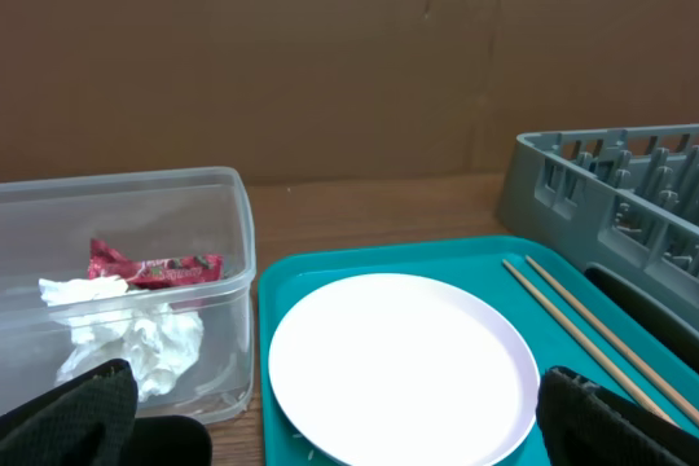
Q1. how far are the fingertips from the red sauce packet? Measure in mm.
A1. Looks like 286 millimetres.

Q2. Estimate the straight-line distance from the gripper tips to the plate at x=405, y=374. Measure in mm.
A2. The fingertips are 222 millimetres from the plate.

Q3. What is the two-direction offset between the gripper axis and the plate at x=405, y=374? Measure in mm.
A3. Go 48 millimetres to the right and 151 millimetres down.

